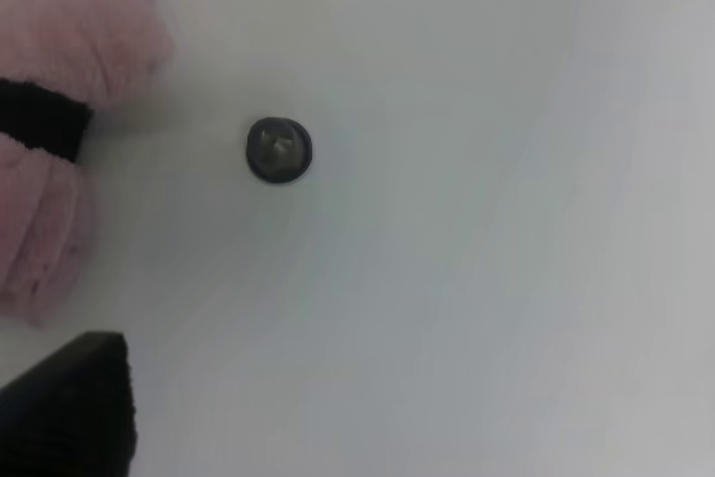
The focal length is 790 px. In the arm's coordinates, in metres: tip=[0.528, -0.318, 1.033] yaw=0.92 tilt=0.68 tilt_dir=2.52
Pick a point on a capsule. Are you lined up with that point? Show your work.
Capsule: at (276, 149)
Where the gripper would land if lowered vertically: (418, 414)
Offset right in the picture ≈ -0.070 m
Offset up in the picture ≈ 0.128 m
Picture right, in the arm's axes = (cos(yaw), sin(yaw)) = (cos(0.92), sin(0.92)) = (0.606, 0.796)
Picture up, in the arm's axes = (-sin(yaw), cos(yaw)) = (-0.796, 0.606)
Move = offset right * picture right + offset up * picture up = -0.070 * (0.606, 0.796) + 0.128 * (-0.796, 0.606) = (-0.144, 0.022) m
New position = tip + move = (0.528, -0.318) + (-0.144, 0.022) = (0.384, -0.296) m
Distance to move = sqrt((-0.144)^2 + 0.022^2) = 0.146 m
Lined up (within 0.02 m)? 0.146 >= 0.02, so no
